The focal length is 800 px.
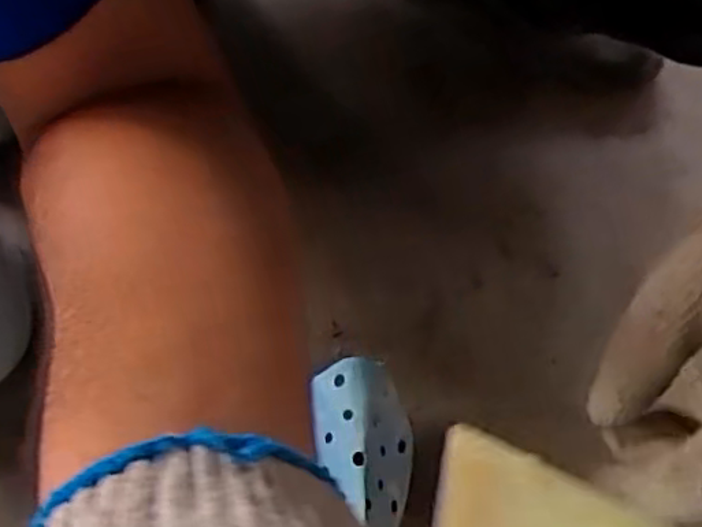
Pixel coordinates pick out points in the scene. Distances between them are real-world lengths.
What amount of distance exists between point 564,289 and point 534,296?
0.03 meters

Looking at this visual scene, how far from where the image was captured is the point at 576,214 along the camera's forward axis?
69.9 centimetres

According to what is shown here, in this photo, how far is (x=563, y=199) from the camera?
70.2 centimetres

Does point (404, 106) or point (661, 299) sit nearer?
point (661, 299)

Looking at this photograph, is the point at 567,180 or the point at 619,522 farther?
the point at 567,180

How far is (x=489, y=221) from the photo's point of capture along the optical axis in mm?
680

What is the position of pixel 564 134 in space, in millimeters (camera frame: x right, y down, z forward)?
(182, -110, 723)

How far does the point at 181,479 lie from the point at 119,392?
1.35 inches

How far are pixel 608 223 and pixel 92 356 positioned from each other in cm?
60.8

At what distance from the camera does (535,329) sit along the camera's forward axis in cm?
66.4

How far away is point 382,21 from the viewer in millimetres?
753

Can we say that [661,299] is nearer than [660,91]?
Yes

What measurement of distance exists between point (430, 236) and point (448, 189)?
0.04m

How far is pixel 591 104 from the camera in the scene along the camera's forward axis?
2.426 ft

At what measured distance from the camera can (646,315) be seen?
0.28 metres

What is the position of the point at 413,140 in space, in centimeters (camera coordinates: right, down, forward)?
(5.2, -10.3, 69.4)

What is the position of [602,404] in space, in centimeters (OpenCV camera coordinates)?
(8.7, 4.9, 28.4)

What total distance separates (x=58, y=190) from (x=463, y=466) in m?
0.18

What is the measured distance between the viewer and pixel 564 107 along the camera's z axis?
0.73 m

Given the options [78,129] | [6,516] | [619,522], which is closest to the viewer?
[619,522]

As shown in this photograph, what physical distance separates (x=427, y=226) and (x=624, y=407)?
15.79 inches

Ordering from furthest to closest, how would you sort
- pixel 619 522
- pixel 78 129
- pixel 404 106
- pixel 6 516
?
pixel 404 106 > pixel 6 516 > pixel 78 129 > pixel 619 522

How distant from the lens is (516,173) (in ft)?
2.29
